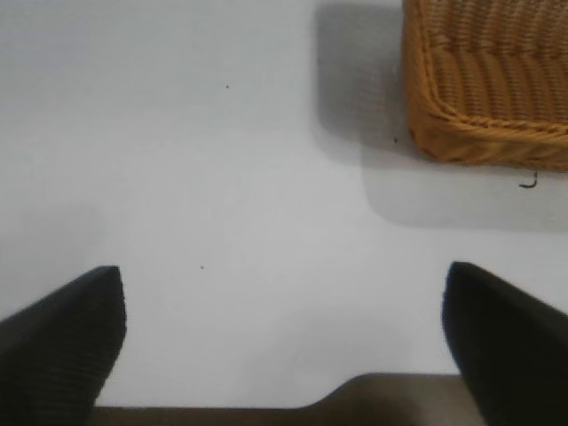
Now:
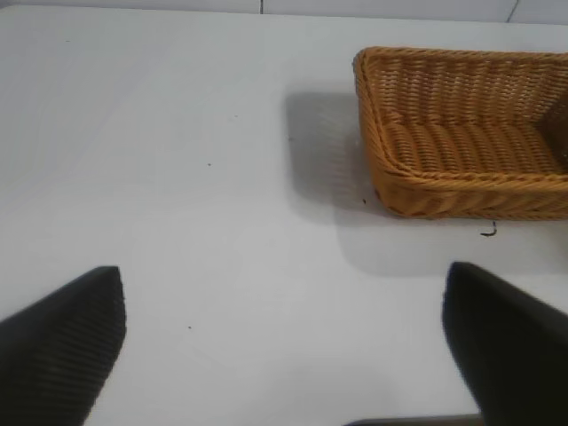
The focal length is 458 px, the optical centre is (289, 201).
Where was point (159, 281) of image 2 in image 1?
[169, 215]
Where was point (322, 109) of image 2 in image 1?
[358, 26]
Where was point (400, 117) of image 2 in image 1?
[448, 42]
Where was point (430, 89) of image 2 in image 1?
[487, 10]
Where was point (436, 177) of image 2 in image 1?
[485, 124]
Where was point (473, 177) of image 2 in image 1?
[527, 127]
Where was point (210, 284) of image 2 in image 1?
[223, 222]
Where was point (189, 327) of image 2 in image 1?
[199, 266]
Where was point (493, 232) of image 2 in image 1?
[533, 184]
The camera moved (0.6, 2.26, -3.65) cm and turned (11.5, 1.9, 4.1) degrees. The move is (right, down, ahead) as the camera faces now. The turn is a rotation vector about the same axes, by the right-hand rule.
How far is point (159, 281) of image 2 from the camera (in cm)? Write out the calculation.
Same point in image 1: (169, 215)
Lens distortion: small
Corrected for the turn = (169, 215) rotated by (-11.5, -1.9, -4.1) degrees = (154, 319)
Parallax in y = 319 − 281 = 38 px
Pixels from centre = 319 − 201 = 118 px
Depth = (focal length × move down − pixels from centre × move ahead) / parallax = (458 × 2.26 − 118 × (-3.65)) / 38 = (1035.08 − (-430.7)) / 38 = 1465.78 / 38 = 38.6 cm
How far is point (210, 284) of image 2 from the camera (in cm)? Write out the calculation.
Same point in image 1: (223, 222)
Lens distortion: small
Corrected for the turn = (223, 222) rotated by (-11.5, -1.9, -4.1) degrees = (210, 322)
Parallax in y = 322 − 284 = 38 px
Pixels from centre = 322 − 201 = 121 px
Depth = (focal length × move down − pixels from centre × move ahead) / parallax = (458 × 2.26 − 121 × (-3.65)) / 38 = (1035.08 − (-441.65)) / 38 = 1476.73 / 38 = 38.9 cm
